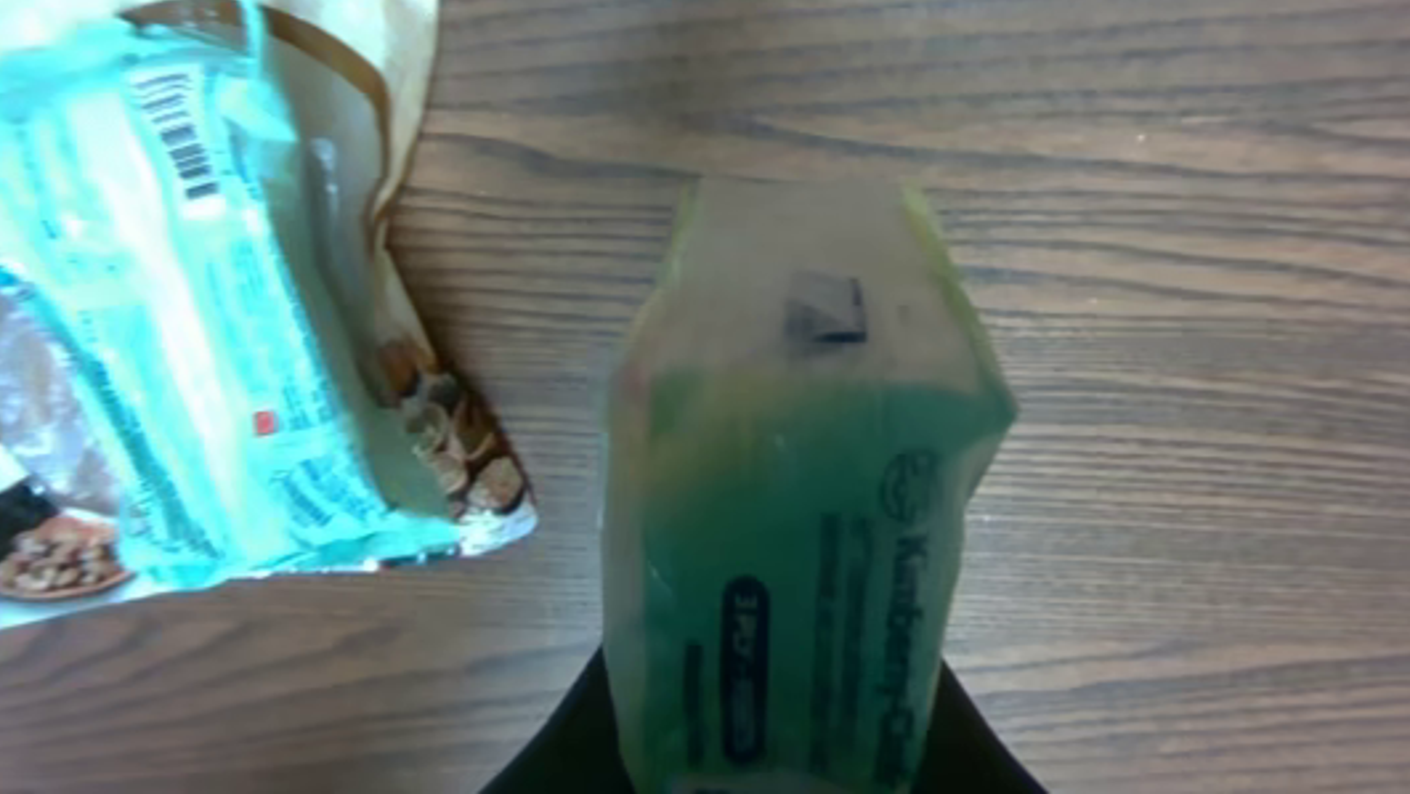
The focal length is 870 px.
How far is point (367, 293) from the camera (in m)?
0.209
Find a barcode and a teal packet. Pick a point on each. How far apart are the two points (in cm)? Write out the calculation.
Barcode: at (163, 91), depth ≈ 16.1 cm
Teal packet: at (104, 158), depth ≈ 16.3 cm
Gap across the image ≈ 1.8 cm
Depth gap = 16.3 - 16.1 = 0.2 cm
Distance = √(gap across the image² + depth gap²) = √(1.8² + 0.2²) = 1.8 cm
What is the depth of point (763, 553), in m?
0.061
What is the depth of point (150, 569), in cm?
18.7
